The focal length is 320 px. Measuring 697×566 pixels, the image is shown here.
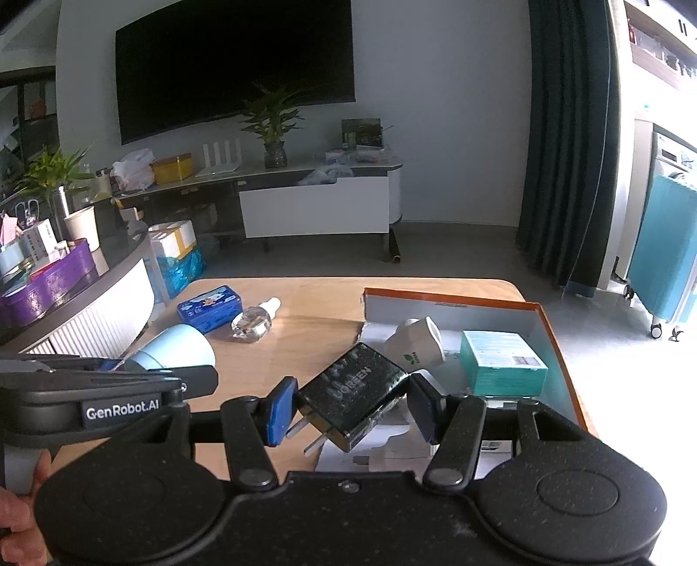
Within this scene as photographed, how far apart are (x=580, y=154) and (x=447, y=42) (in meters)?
0.80

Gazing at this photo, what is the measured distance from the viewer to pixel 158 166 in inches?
51.99

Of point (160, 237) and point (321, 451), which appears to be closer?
point (321, 451)

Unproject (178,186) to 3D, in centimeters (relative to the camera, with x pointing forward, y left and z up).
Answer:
(125.4, 77.5, 54.3)

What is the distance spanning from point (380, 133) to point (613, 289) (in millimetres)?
1314

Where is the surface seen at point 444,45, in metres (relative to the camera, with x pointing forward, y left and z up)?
(1.095, -0.433, 1.205)

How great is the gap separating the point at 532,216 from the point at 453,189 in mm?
419

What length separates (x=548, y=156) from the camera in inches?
42.53

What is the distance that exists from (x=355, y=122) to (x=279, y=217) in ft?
1.94

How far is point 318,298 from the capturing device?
0.47 m

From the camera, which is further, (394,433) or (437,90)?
(437,90)

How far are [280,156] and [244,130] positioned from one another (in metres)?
0.21

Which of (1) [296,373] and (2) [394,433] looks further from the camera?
(1) [296,373]

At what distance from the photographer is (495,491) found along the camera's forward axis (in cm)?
4.9

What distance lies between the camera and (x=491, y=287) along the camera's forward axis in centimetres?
48.1

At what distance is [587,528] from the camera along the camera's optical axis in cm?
3.4

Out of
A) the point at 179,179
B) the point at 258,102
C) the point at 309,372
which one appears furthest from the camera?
the point at 179,179

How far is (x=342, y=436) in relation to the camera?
113 mm

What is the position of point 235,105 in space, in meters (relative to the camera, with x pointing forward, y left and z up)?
(1.276, 0.552, 0.970)

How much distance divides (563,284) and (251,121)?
1468 mm

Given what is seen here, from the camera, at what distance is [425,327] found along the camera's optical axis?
302mm

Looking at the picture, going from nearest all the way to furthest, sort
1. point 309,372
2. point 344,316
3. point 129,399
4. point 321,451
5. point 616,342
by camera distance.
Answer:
point 129,399 → point 321,451 → point 309,372 → point 344,316 → point 616,342

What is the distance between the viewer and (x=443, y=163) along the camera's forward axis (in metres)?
1.44
